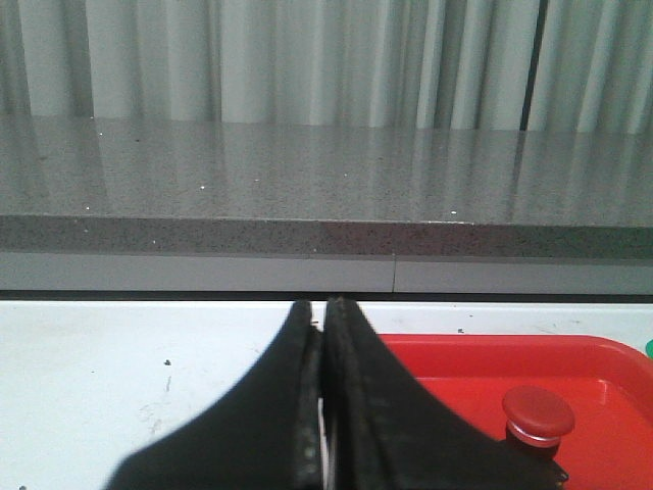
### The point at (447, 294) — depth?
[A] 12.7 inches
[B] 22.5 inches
B

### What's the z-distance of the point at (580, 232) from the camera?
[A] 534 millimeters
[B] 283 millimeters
A

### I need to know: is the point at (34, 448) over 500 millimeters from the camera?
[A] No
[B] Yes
A

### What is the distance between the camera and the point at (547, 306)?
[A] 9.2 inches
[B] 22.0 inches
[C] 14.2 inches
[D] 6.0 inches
B

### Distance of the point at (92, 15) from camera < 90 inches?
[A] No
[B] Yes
B

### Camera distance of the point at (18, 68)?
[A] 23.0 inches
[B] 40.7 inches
B

